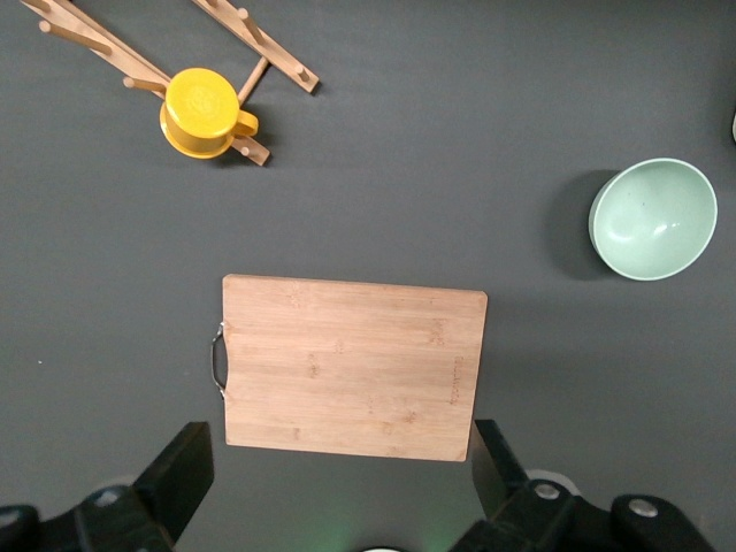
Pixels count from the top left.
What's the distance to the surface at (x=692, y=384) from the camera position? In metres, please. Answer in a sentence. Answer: The picture puts the surface at (x=692, y=384) at a depth of 0.588 m.
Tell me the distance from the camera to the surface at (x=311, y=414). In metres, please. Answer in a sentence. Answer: As far as I can tell, the surface at (x=311, y=414) is 0.597 m from the camera.
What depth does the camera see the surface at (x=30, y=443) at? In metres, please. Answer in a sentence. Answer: Relative to the camera, the surface at (x=30, y=443) sits at a depth of 0.630 m.
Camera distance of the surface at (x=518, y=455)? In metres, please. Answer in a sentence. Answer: The picture puts the surface at (x=518, y=455) at a depth of 0.618 m.
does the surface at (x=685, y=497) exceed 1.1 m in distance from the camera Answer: no
